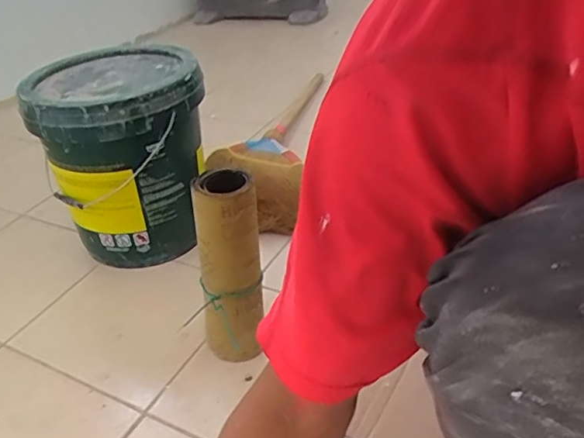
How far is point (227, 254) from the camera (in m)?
0.69
